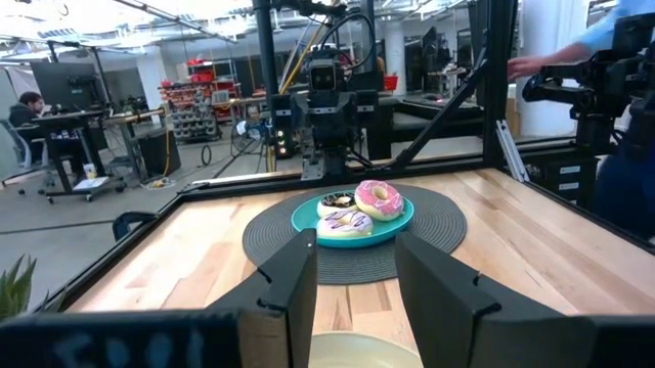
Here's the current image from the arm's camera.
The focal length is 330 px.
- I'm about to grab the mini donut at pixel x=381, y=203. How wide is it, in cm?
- Approximately 7 cm.
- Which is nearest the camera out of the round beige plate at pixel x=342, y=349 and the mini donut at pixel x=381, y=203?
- The round beige plate.
